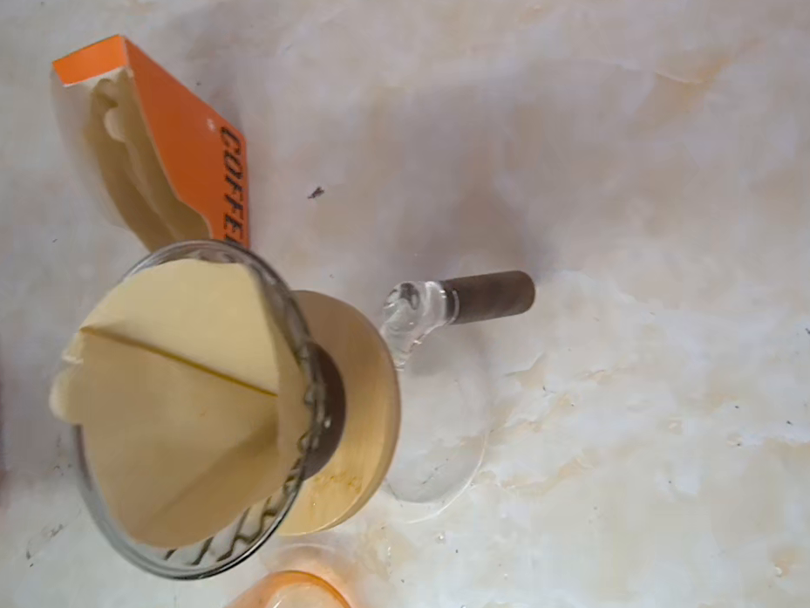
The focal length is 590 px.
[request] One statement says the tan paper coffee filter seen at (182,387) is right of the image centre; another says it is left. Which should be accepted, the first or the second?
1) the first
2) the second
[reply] 2)
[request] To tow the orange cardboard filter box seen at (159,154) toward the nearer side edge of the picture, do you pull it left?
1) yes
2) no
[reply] 1)
